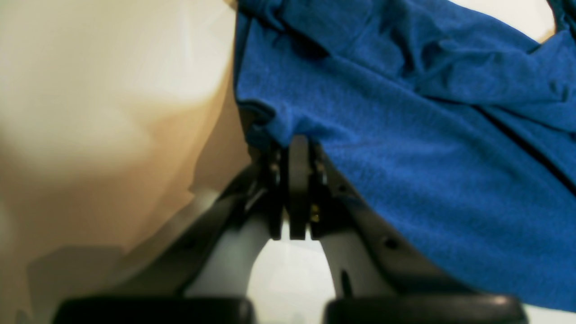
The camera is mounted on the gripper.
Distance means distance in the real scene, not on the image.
The direct distance between the spot at (227, 204) and the spot at (301, 245) works out to 89mm.
The direct distance between the spot at (69, 198) and the spot at (486, 143) works out to 274mm.
The direct distance between the spot at (17, 60) and the spot at (432, 21) works out to 279mm.
From the camera's viewpoint, the farther of the spot at (432, 21) and the spot at (69, 198) is the spot at (432, 21).
